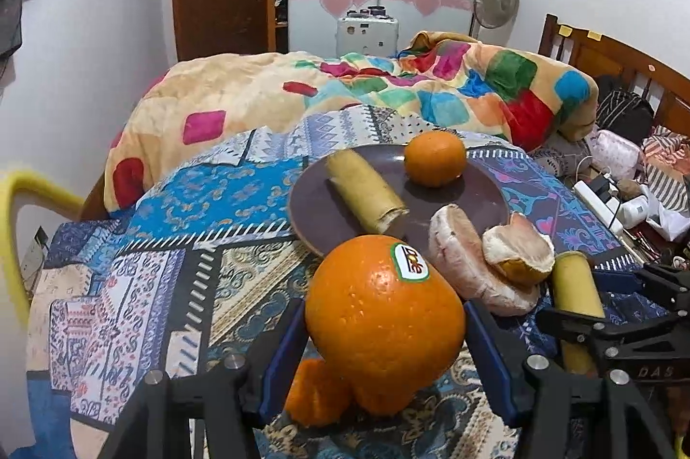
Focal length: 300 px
(1) Estimate the width of the small orange near 435,156: is it below 4 cm?
Solution: no
(2) Taking the brown plate near 323,222 as the fixed target, in which direction, right or left, must the patterned cloth near 183,296 travel within the frame?
Solution: right
(3) Look at the small orange near 435,156: is the patterned cloth near 183,296 to its left or its right in the photo?
Solution: left
(4) Tell me whether the small orange near 435,156 needs to go down or up in the image to reach the patterned cloth near 183,296.
Solution: down
(5) Vertically in the frame, which direction is the brown plate near 323,222 from the patterned cloth near 183,296: down or up?
Solution: up
